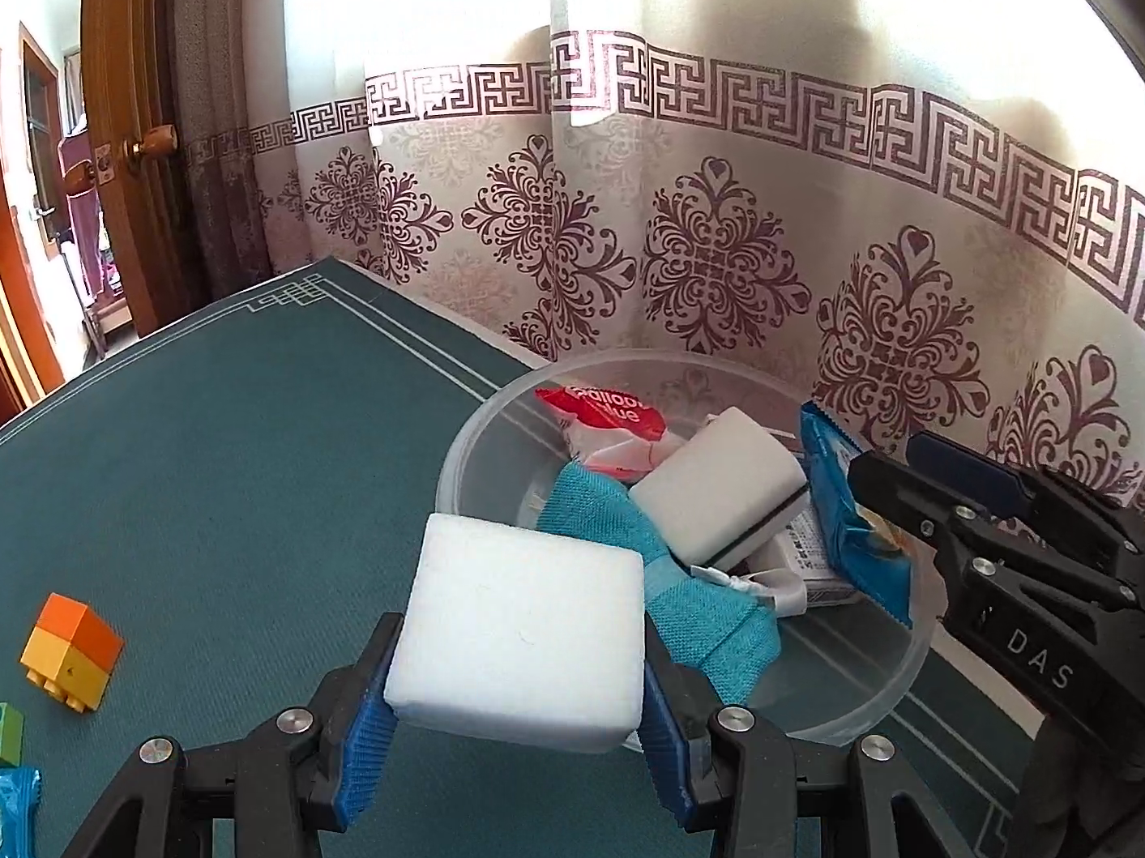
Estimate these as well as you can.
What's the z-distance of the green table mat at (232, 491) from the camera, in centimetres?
23.9 cm.

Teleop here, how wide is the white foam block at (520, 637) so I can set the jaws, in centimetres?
4.8 cm.

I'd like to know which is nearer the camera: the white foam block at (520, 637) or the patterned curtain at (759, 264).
The white foam block.

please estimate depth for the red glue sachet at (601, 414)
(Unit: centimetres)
22.4 cm.

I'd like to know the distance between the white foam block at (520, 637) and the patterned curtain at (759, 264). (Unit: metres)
0.289 m.

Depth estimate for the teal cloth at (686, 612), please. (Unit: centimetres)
14.7 cm.

